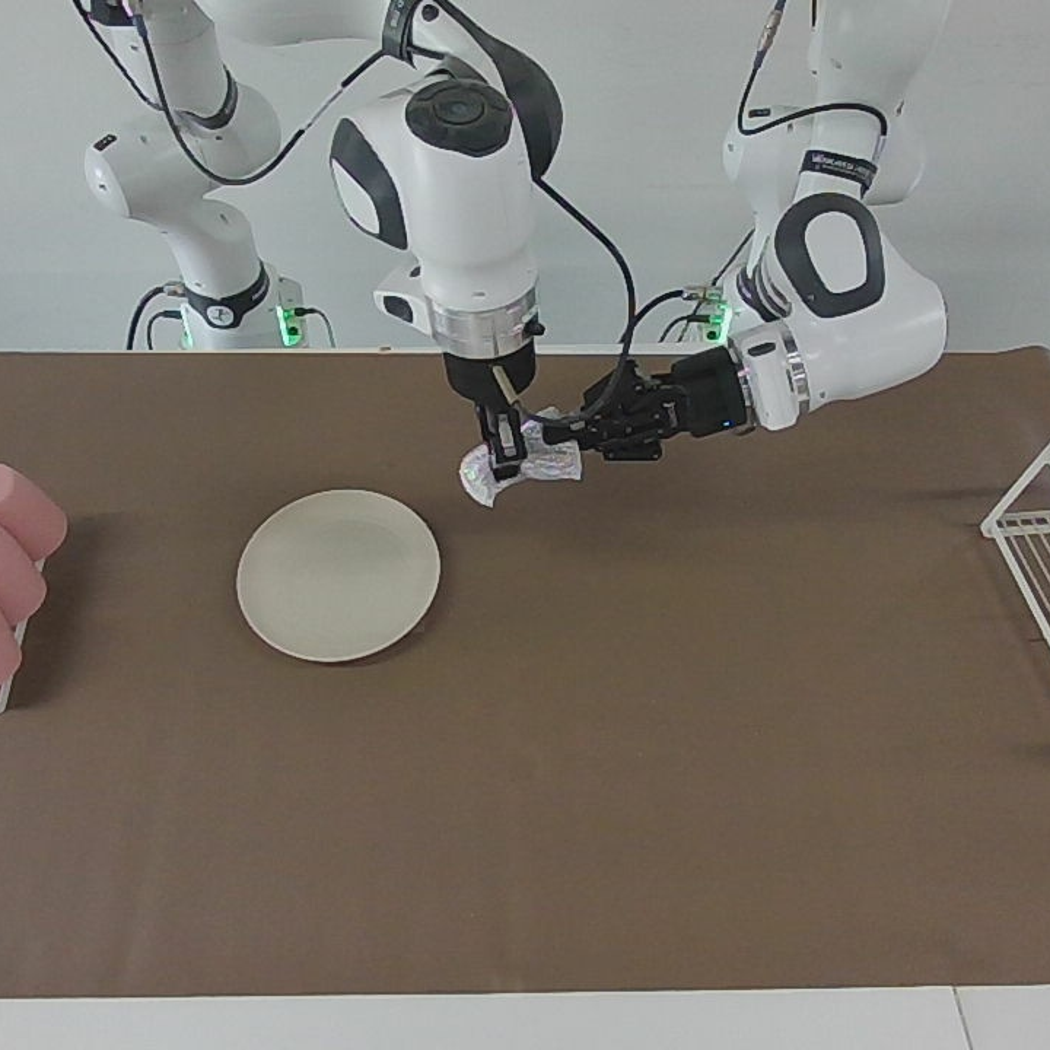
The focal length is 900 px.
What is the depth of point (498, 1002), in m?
0.779
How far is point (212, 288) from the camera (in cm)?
124.9
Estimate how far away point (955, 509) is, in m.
1.102
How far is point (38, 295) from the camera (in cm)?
190.5
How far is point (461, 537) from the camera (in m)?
1.067
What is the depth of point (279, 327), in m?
1.354
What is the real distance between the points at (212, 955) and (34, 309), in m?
1.605
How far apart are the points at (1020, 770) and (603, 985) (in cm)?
47.9
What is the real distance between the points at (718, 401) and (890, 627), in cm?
39.7
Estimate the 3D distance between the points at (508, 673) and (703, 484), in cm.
35.7
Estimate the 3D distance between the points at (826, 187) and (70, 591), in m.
0.908
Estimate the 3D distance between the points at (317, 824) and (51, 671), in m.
0.341
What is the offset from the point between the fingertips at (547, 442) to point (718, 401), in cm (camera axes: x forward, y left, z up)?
-5.6, -14.6, 3.0
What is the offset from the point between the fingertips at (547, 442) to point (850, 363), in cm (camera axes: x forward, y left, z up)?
-8.0, -25.2, 5.9
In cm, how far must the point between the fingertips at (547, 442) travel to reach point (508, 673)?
27.5
